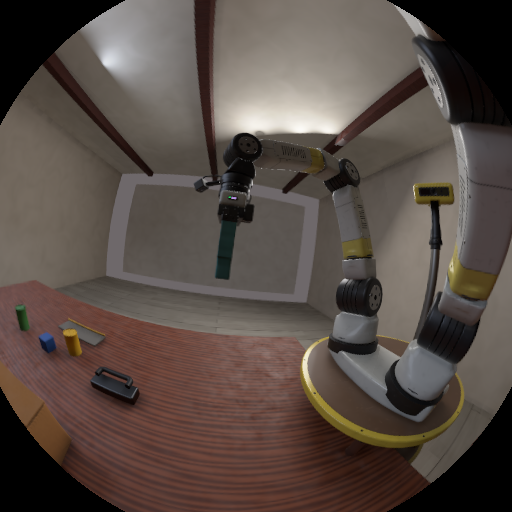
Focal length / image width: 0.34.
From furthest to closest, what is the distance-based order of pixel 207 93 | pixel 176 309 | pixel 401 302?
pixel 176 309 → pixel 401 302 → pixel 207 93

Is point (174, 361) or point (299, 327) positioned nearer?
point (174, 361)

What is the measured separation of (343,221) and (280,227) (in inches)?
196.31

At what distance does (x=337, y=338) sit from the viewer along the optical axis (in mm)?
437

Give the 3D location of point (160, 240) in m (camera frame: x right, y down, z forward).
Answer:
(-2.932, -0.476, 4.751)

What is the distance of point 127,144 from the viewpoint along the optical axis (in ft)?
7.09

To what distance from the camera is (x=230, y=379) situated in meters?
0.45

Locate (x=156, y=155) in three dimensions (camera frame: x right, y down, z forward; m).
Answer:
(-2.094, -2.115, 2.794)

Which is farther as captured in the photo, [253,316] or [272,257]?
[272,257]

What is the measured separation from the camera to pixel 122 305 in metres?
2.26

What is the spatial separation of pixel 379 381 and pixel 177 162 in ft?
14.00

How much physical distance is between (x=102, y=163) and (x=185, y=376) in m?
4.84

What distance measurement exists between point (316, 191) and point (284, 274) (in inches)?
107.51

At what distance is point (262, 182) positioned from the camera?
4.05 meters

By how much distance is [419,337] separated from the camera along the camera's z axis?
0.20m

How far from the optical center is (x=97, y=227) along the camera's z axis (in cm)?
301.2

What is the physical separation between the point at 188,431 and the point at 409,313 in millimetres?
2585

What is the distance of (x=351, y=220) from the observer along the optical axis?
1.473 feet

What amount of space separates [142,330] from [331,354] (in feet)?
2.48

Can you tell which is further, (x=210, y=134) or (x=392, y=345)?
(x=210, y=134)

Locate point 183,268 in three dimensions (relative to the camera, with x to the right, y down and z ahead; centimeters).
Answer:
(-219.1, 37.8, 491.4)

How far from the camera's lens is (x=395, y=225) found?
1999mm

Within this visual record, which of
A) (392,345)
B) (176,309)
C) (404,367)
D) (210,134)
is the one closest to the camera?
(404,367)
